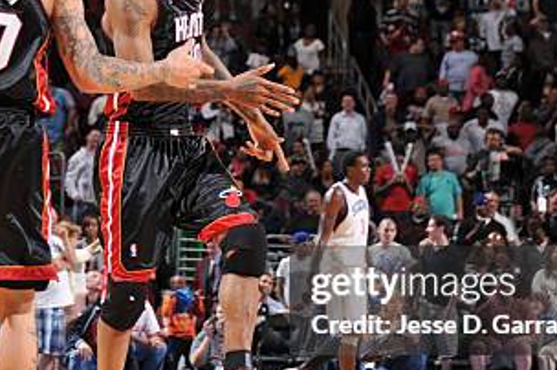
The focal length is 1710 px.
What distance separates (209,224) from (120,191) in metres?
0.41

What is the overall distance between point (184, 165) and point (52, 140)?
44.7 feet

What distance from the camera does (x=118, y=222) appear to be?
7311mm

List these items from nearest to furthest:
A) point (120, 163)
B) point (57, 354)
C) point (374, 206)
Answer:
point (120, 163) < point (57, 354) < point (374, 206)

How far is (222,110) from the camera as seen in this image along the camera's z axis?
68.9 feet

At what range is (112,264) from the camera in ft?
24.0

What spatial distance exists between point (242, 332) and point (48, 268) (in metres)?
1.28

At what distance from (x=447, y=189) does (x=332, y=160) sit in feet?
4.78

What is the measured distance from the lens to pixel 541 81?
22595 mm

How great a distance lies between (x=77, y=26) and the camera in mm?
6361

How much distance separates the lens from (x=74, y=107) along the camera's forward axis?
70.4ft

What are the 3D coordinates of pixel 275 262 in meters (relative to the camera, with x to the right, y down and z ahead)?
(-0.03, 0.84, 18.39)

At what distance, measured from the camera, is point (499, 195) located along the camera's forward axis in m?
19.7

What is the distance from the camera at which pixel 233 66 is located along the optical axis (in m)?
22.6

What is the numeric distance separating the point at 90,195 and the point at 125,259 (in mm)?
12343

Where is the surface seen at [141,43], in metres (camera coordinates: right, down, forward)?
(-0.58, -0.60, 7.23)

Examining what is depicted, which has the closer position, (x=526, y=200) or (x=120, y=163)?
(x=120, y=163)

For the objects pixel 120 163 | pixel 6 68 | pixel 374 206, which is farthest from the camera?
pixel 374 206

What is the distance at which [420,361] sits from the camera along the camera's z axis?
16.9 m

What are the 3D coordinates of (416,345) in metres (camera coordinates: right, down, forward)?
(1.34, 1.56, 16.73)

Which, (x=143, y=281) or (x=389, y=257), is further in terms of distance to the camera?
(x=389, y=257)

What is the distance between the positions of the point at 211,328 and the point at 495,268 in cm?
280

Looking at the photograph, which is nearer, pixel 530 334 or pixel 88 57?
pixel 88 57
